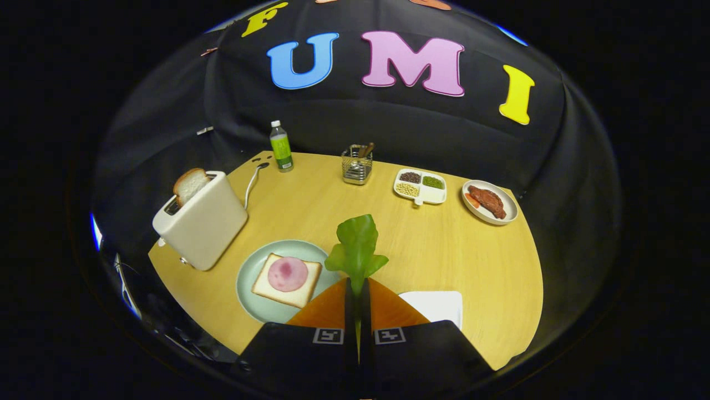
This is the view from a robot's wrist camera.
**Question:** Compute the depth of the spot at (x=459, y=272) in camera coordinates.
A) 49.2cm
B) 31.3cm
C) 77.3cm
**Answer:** B)

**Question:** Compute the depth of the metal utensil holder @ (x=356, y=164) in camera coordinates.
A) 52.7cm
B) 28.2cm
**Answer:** A)

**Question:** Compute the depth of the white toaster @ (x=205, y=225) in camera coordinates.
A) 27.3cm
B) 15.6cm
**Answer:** A)

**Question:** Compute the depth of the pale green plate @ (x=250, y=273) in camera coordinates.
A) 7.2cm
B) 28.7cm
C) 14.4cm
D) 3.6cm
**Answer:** B)

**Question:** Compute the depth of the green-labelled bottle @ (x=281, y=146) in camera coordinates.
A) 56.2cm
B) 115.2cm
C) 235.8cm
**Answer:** A)

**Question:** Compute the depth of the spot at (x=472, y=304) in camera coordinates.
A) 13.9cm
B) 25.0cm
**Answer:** B)

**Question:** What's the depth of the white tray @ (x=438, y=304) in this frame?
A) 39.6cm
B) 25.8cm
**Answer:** B)

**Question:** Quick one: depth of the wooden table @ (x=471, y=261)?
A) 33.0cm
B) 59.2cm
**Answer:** A)

